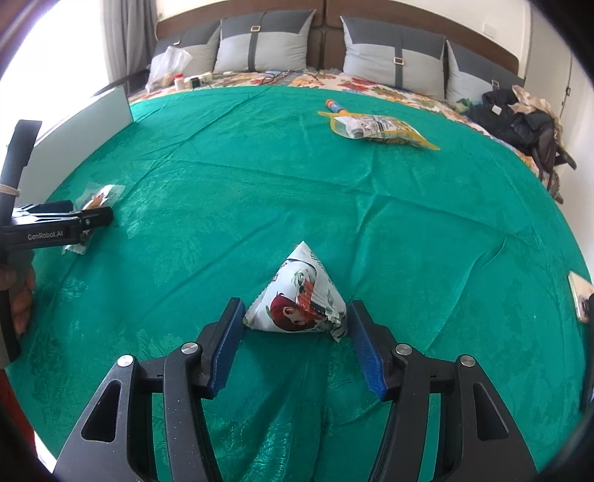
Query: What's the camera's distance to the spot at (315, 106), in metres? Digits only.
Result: 0.340
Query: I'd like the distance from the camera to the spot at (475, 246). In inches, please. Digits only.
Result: 6.0
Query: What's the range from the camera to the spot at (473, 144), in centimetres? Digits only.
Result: 30.3
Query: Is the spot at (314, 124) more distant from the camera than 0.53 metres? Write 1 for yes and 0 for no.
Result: 0
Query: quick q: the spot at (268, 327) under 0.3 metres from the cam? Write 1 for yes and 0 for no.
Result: 1
